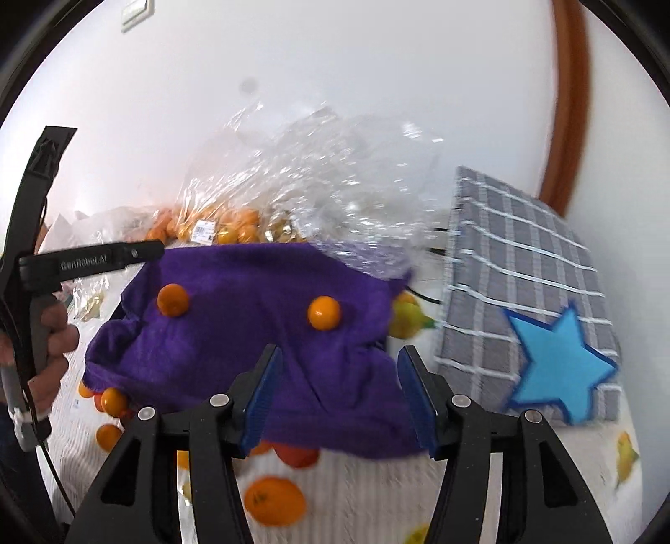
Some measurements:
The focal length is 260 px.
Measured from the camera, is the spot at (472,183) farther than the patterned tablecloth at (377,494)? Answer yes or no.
yes

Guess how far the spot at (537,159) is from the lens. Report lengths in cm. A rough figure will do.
about 36 centimeters

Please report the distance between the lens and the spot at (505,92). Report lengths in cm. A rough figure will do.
about 28 centimeters

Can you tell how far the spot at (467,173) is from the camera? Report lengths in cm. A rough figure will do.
about 32 centimeters

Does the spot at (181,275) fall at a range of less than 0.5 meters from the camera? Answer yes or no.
yes

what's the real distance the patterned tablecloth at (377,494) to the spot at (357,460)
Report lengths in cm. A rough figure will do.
about 3 centimeters

